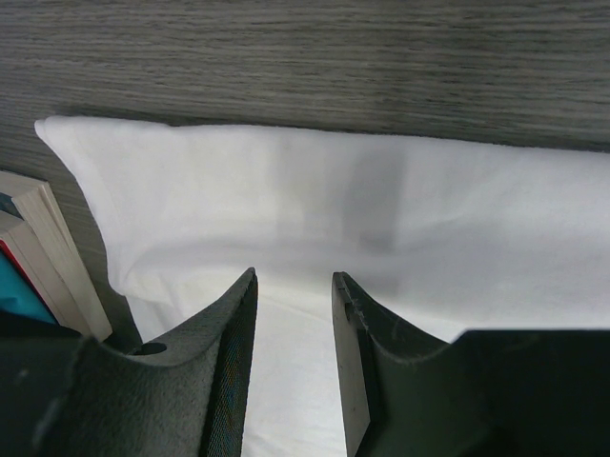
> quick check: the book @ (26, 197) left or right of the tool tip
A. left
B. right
A
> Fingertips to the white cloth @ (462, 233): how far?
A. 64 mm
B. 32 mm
A
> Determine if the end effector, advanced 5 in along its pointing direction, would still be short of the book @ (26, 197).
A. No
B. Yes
A
